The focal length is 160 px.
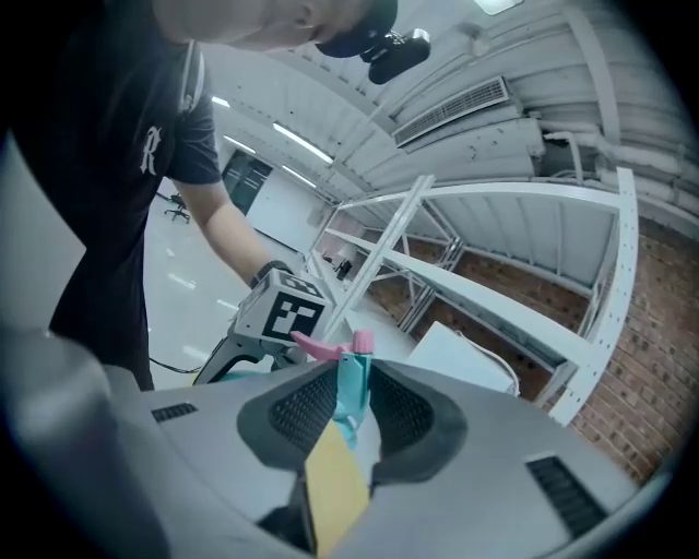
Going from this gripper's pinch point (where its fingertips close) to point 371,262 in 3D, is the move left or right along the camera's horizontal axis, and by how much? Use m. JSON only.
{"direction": "right", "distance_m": 0.124}

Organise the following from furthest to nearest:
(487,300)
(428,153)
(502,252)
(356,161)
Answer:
(356,161)
(428,153)
(502,252)
(487,300)

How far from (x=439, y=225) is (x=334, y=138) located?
270.1 cm

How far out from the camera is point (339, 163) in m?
3.329

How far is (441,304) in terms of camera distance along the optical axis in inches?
47.43

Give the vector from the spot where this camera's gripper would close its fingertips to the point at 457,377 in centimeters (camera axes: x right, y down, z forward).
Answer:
(30.4, 22.1, 27.9)

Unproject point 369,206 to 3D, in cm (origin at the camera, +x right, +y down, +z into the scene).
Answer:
(18.7, -83.8, 175.1)

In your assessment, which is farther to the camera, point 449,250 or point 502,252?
point 449,250

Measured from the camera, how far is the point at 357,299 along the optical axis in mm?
1019

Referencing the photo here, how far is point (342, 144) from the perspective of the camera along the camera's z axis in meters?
2.542

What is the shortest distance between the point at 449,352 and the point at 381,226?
2.192m

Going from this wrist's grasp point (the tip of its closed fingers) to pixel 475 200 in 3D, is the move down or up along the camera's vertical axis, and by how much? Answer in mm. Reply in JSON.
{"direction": "up", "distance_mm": 443}

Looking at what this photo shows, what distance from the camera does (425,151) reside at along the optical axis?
1340mm

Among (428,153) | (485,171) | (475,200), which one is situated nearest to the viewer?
(475,200)

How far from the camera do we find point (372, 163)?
268.6 centimetres

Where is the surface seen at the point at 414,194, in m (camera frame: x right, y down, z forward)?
(0.389, -0.550, 0.940)

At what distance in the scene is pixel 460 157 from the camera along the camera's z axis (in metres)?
1.127

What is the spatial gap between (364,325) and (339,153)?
3.589 m

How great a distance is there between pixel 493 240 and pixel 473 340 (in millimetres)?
650

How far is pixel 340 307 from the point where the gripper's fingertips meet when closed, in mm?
986

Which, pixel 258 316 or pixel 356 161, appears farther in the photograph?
pixel 356 161

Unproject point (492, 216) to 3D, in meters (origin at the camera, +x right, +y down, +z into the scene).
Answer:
(0.699, -0.327, 0.654)

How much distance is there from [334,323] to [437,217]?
107.4 centimetres

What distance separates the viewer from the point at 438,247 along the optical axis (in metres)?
1.479

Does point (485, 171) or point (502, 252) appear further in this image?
point (485, 171)

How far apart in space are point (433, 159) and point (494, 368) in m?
1.897

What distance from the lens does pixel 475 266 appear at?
1.095 meters
